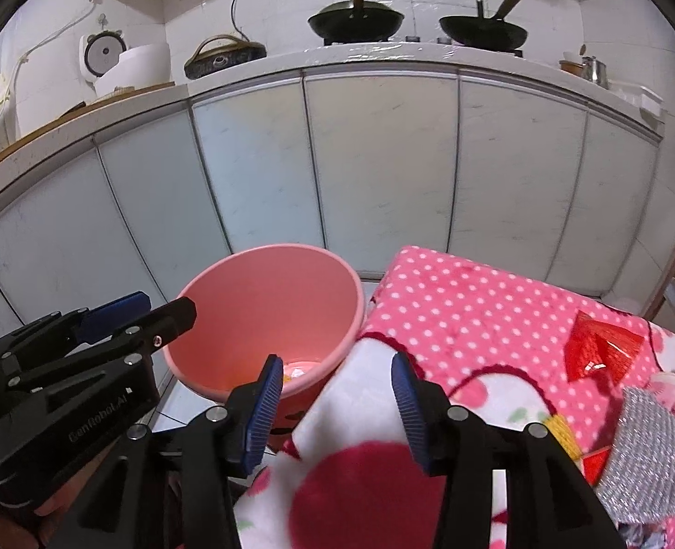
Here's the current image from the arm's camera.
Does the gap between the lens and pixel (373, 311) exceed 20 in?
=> no
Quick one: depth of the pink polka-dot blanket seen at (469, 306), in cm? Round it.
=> about 26 cm
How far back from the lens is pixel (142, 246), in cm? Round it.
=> about 61 cm
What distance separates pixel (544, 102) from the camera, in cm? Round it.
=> about 48 cm
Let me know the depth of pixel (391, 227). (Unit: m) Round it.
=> about 0.84 m
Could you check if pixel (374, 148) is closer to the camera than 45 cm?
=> no
